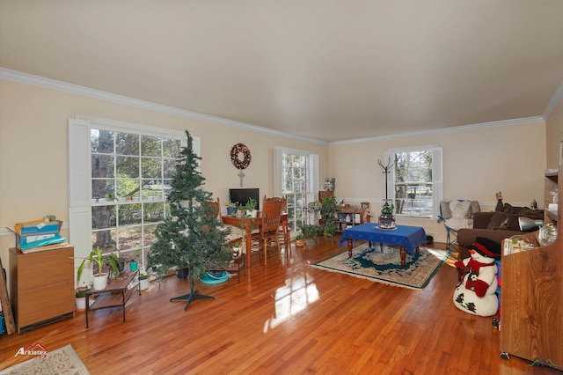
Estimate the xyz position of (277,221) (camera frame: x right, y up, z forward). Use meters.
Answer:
(-0.07, -0.60, 4.86)

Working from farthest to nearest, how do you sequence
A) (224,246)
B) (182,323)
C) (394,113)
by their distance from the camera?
(394,113) > (224,246) > (182,323)

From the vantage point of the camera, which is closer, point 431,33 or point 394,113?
point 431,33

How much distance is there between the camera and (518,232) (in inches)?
128

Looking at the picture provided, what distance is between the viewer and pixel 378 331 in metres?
2.49

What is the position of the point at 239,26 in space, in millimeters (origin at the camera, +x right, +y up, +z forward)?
(-312, 1198, 2041)

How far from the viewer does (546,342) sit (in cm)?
199

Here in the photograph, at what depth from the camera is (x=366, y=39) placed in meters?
2.22

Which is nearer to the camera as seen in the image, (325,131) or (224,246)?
(224,246)

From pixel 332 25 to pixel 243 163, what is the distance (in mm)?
3491

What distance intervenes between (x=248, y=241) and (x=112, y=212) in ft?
6.35

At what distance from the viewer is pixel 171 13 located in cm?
188

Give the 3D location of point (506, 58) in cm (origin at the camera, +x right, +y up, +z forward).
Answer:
(212, 122, 258)

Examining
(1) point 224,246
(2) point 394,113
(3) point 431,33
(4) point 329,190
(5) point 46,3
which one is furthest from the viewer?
(4) point 329,190

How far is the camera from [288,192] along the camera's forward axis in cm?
644

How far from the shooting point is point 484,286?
8.91 ft

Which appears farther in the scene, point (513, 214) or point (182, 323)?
point (513, 214)

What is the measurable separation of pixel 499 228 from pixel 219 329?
366 cm

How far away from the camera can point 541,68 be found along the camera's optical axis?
111 inches

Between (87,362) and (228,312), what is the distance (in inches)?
48.3

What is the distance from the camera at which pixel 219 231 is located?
338 centimetres

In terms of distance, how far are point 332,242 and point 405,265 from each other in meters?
1.95

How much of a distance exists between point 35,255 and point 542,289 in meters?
4.33
